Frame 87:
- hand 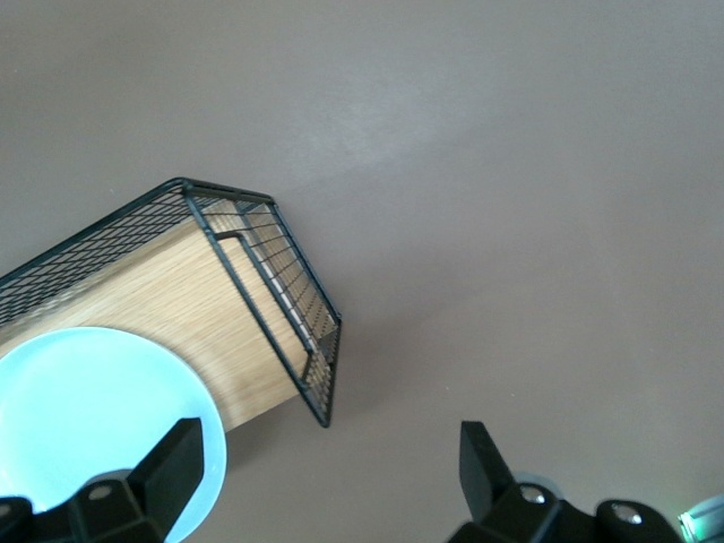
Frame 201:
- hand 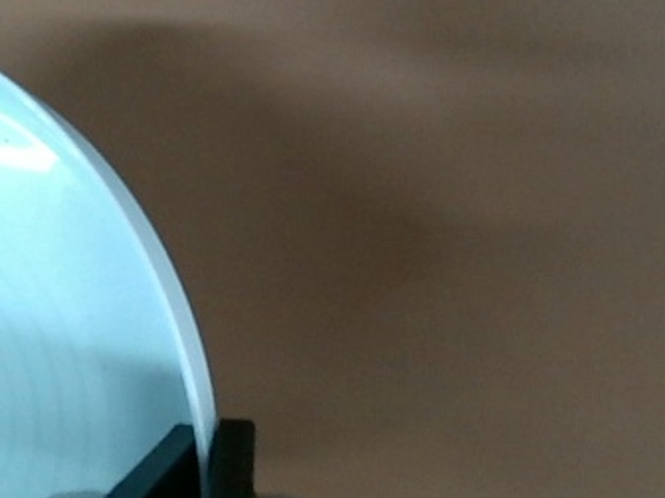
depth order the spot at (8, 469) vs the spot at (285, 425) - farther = spot at (285, 425)
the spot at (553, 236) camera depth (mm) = 295
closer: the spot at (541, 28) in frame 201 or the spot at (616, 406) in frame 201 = spot at (541, 28) in frame 201
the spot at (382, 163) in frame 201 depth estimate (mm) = 290
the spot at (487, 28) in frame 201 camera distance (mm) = 266
